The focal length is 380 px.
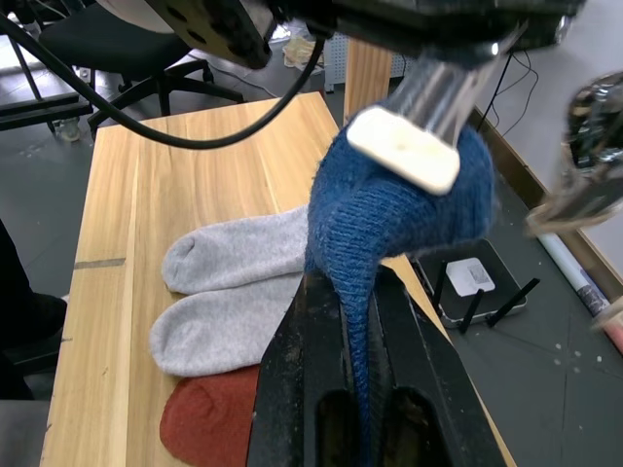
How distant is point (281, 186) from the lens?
1.339 ft

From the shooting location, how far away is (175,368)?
0.860 feet

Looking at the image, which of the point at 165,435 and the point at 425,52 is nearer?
the point at 425,52

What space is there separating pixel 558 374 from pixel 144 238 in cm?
99.8

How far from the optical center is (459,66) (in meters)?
0.07

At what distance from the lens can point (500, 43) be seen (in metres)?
0.07

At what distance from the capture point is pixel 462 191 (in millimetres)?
77

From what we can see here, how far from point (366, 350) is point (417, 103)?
1.92 inches

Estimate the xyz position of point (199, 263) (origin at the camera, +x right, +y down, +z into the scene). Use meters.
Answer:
(-0.097, 0.027, 0.326)

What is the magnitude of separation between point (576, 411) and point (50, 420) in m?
1.04

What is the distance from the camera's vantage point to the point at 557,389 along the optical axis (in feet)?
2.92

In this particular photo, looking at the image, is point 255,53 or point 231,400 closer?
point 255,53

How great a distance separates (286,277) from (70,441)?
187 millimetres

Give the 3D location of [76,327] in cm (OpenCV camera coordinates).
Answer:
(-18.8, 7.7, 30.0)

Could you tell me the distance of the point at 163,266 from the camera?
0.33 m

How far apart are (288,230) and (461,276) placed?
0.79 m

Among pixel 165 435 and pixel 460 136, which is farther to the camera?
pixel 165 435

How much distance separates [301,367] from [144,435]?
252 millimetres

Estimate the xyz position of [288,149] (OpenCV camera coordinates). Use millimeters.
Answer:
(-27, -97, 448)

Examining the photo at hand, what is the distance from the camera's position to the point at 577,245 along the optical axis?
1.07 m

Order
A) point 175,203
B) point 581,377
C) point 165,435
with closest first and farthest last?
1. point 165,435
2. point 175,203
3. point 581,377

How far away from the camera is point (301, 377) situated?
6.0cm

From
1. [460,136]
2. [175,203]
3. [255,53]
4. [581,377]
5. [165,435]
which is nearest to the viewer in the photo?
[460,136]
